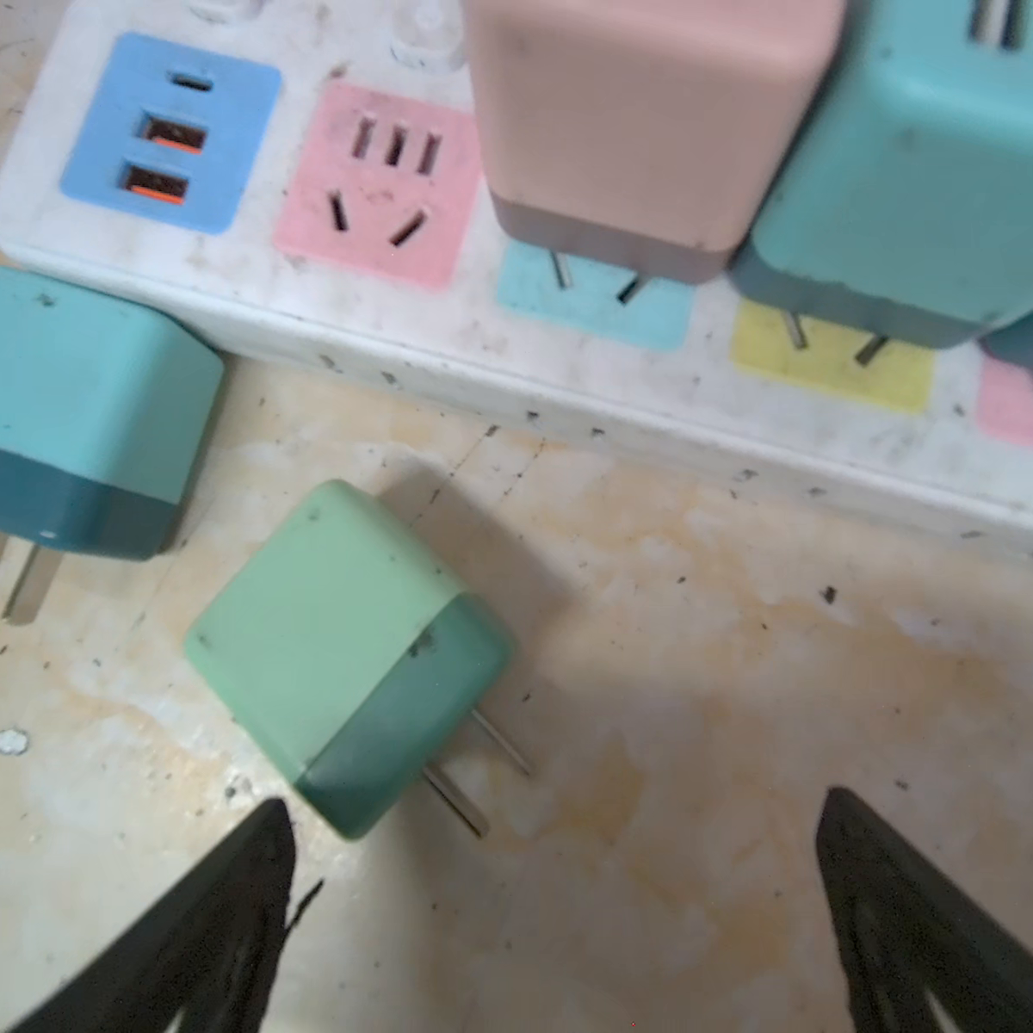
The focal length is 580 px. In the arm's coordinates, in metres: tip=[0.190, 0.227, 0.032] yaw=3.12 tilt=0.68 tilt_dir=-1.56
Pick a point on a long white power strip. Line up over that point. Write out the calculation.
Long white power strip: pixel (920, 471)
Going straight down, the gripper lands at: (550, 798)
Error right in the picture ≈ 0.065 m
Error up in the picture ≈ 0.057 m
Picture right, in the arm's axes = (cos(yaw), sin(yaw)) = (cos(3.12), sin(3.12)) = (-1.000, 0.022)
Picture up, in the arm's axes = (-sin(yaw), cos(yaw)) = (-0.022, -1.000)
Move = error right × picture right + error up × picture up = 0.065 × (-1.000, 0.022) + 0.057 × (-0.022, -1.000) = (-0.066, -0.056) m
Goal = tip + move = (0.190, 0.227) + (-0.066, -0.056) = (0.124, 0.171) m
Length of the move = √((-0.066)² + (-0.056)²) = 0.087 m
Lined up to begin with (within 0.02 m)? 0.087 ≥ 0.02, so no
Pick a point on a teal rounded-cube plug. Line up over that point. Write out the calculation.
Teal rounded-cube plug: pixel (346, 647)
Going straight down, the gripper lands at: (550, 798)
Error right in the picture ≈ -0.036 m
Error up in the picture ≈ 0.027 m
Picture right, in the arm's axes = (cos(yaw), sin(yaw)) = (cos(3.12), sin(3.12)) = (-1.000, 0.022)
Picture up, in the arm's axes = (-sin(yaw), cos(yaw)) = (-0.022, -1.000)
Move = error right × picture right + error up × picture up = -0.036 × (-1.000, 0.022) + 0.027 × (-0.022, -1.000) = (0.035, -0.028) m
Goal = tip + move = (0.190, 0.227) + (0.035, -0.028) = (0.225, 0.199) m
Length of the move = √(0.035² + (-0.028)²) = 0.045 m
Lined up to begin with (within 0.02 m)? 0.045 ≥ 0.02, so no
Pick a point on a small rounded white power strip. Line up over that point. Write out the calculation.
Small rounded white power strip: pixel (432, 40)
Going straight down, the gripper lands at: (550, 798)
Error right in the picture ≈ -0.023 m
Error up in the picture ≈ 0.133 m
Picture right, in the arm's axes = (cos(yaw), sin(yaw)) = (cos(3.12), sin(3.12)) = (-1.000, 0.022)
Picture up, in the arm's axes = (-sin(yaw), cos(yaw)) = (-0.022, -1.000)
Move = error right × picture right + error up × picture up = -0.023 × (-1.000, 0.022) + 0.133 × (-0.022, -1.000) = (0.020, -0.134) m
Goal = tip + move = (0.190, 0.227) + (0.020, -0.134) = (0.210, 0.093) m
Length of the move = √(0.020² + (-0.134)²) = 0.135 m
Lined up to begin with (within 0.02 m)? 0.135 ≥ 0.02, so no
